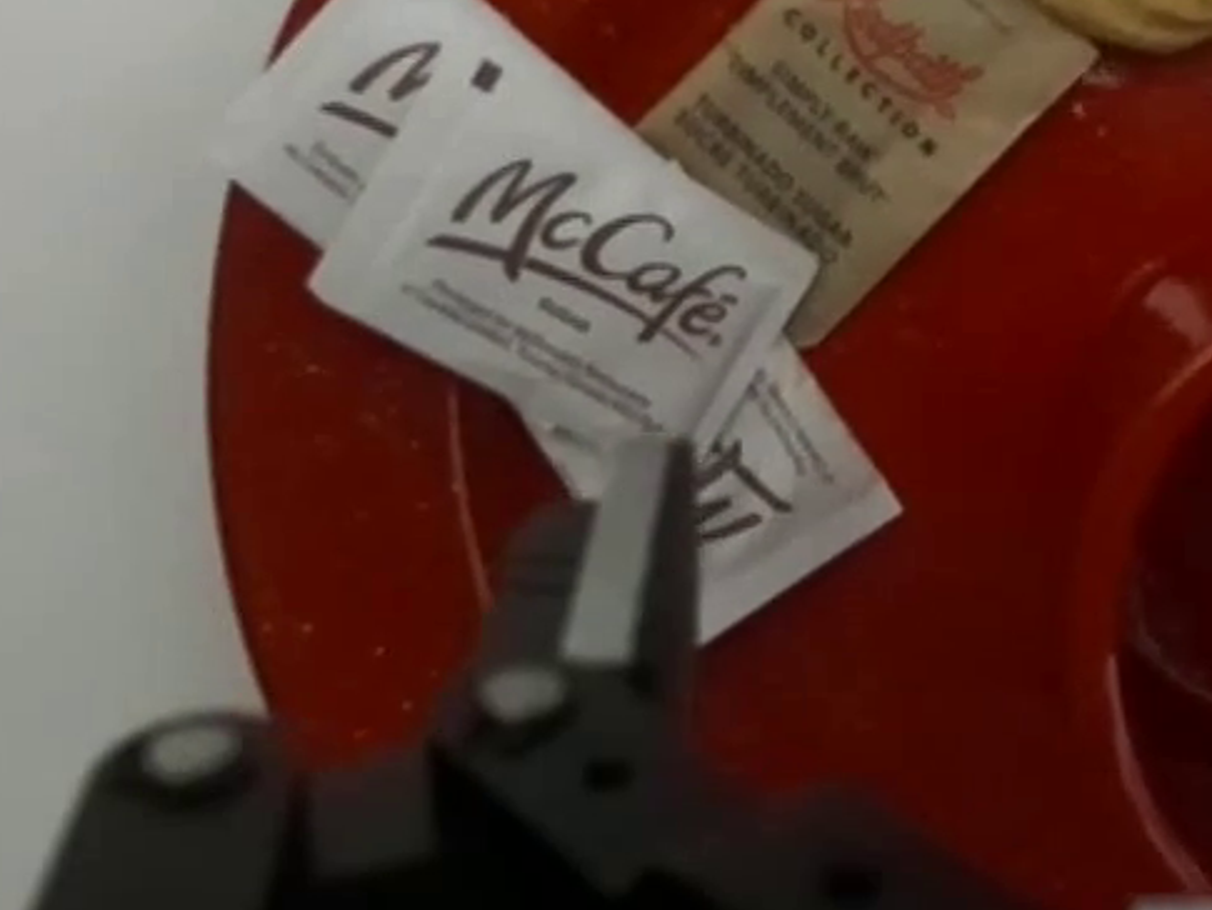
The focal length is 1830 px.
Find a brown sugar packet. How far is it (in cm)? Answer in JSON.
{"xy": [893, 66], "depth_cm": 27.6}
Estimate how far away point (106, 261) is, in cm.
28.7
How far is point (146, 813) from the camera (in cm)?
10.0
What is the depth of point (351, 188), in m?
0.267
